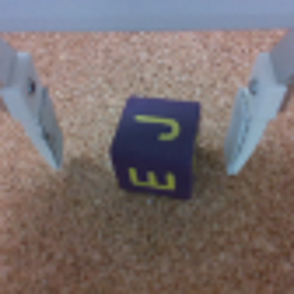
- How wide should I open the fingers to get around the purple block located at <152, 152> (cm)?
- About 3.4 centimeters.
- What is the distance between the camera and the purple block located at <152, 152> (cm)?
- About 15.3 centimeters.
